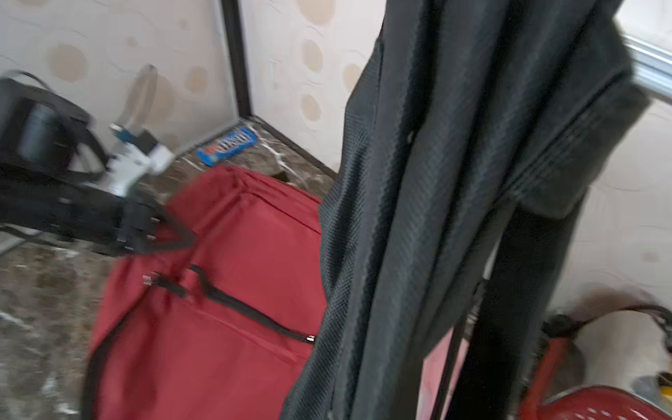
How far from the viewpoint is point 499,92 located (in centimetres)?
7.2

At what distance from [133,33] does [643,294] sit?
0.98m

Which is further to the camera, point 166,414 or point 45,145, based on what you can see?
point 166,414

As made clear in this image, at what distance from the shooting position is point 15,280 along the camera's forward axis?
2.001ft

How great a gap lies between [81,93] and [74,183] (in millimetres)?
399

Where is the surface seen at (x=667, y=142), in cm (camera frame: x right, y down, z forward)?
(40.7, -7.6, 41.3)

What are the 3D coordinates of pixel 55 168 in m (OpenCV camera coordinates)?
(-0.266, -0.035, 0.350)

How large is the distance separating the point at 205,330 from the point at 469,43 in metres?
0.49

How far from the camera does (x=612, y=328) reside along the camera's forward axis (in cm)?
46.3

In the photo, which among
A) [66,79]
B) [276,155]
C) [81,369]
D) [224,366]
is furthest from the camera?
[276,155]

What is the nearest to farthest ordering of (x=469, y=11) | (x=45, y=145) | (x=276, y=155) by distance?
(x=469, y=11)
(x=45, y=145)
(x=276, y=155)

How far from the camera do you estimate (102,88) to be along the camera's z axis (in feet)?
2.32

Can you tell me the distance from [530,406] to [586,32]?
59.6cm

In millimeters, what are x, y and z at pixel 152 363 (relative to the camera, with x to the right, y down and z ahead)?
(-234, 185, 445)

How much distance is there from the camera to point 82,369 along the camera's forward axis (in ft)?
1.73

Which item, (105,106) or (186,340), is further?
(105,106)

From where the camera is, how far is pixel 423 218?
0.233 feet

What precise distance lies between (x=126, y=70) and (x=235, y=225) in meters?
0.40

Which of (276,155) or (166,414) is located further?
(276,155)

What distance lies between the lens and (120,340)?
443 mm

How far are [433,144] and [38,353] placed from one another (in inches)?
27.40

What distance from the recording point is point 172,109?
83.9 centimetres

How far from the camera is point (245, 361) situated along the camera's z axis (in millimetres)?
462
